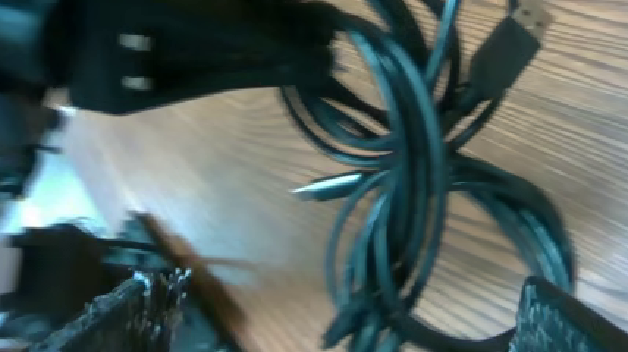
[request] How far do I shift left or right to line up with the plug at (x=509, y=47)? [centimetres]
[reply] 5.1cm right
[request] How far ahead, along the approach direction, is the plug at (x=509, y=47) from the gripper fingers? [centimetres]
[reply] 8.0cm
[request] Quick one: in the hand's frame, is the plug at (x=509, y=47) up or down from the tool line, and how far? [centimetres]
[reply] 2.9cm up
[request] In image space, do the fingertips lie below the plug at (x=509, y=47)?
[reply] yes
